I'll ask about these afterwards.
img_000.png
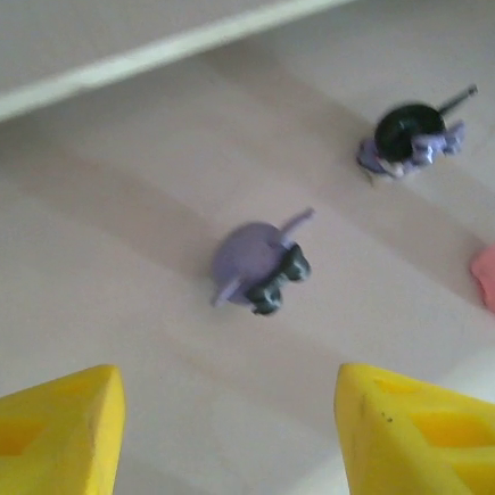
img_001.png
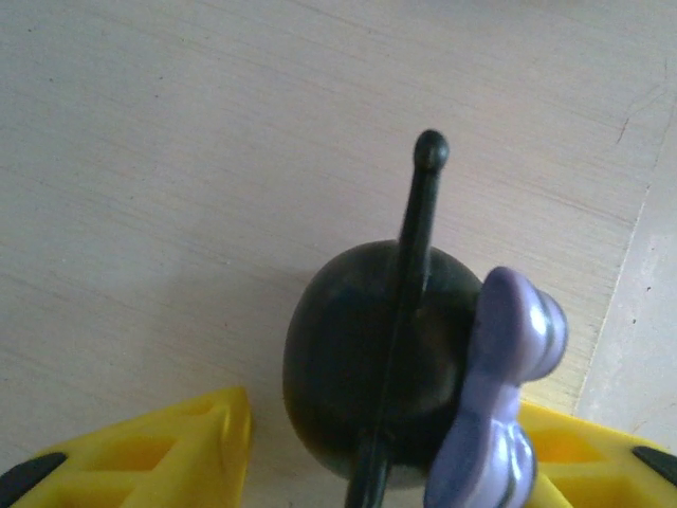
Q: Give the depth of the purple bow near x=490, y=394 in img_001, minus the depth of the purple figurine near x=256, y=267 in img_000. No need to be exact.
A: -13 centimeters
